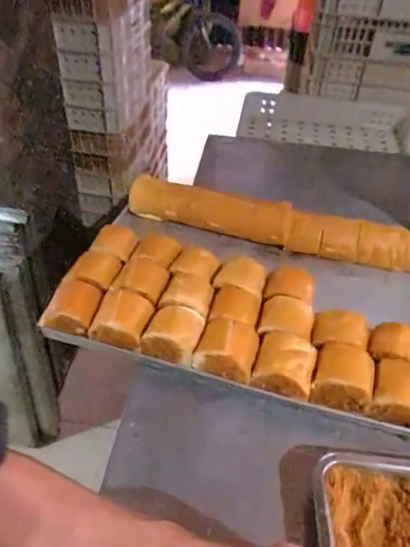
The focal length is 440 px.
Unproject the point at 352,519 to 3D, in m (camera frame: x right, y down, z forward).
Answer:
(0.177, 0.295, 0.535)

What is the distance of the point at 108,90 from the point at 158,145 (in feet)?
2.58

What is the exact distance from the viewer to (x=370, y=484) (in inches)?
22.53

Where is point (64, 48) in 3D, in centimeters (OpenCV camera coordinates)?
(-43.6, -69.6, 133.4)

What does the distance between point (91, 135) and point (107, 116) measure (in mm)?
111

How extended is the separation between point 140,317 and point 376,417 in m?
0.38

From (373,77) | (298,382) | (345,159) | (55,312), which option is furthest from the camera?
(373,77)

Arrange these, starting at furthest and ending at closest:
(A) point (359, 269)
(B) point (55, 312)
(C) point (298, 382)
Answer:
(A) point (359, 269) > (B) point (55, 312) > (C) point (298, 382)

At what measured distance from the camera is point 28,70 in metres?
1.36

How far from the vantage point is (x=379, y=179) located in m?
1.22

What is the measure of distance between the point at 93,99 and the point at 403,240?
1075 millimetres

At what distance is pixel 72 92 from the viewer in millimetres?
1420

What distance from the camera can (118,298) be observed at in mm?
729

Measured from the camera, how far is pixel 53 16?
129.1 centimetres

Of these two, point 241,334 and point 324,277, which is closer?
point 241,334

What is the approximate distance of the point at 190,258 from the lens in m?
0.81

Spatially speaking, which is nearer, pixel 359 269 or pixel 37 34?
pixel 359 269

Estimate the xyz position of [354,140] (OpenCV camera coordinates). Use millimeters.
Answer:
(601, -536, 1760)

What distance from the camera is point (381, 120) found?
1614mm

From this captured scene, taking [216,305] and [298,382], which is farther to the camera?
[216,305]

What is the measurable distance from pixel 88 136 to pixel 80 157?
96 millimetres

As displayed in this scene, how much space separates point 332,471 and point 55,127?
1385 millimetres

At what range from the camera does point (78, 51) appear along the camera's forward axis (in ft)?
4.38
